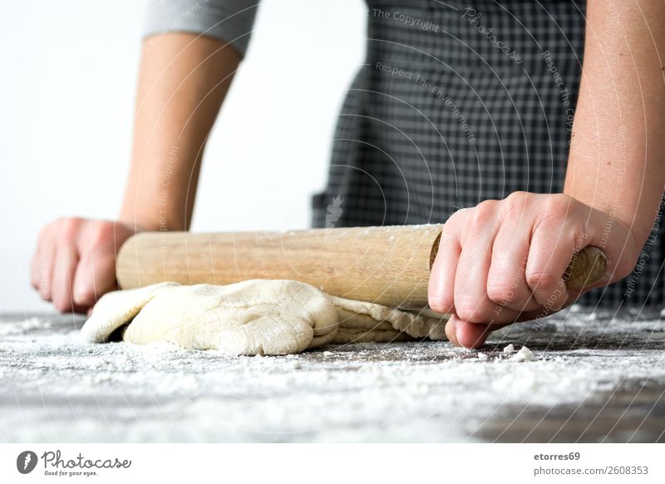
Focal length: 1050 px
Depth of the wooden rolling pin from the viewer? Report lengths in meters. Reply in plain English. 0.696 meters, roughly.
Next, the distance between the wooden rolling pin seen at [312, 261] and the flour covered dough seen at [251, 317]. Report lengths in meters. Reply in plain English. I'd say 0.082 meters.
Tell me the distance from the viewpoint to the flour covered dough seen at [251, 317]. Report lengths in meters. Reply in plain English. About 0.629 meters.
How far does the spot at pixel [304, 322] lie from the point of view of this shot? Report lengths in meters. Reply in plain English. The spot at pixel [304, 322] sits about 0.632 meters away.
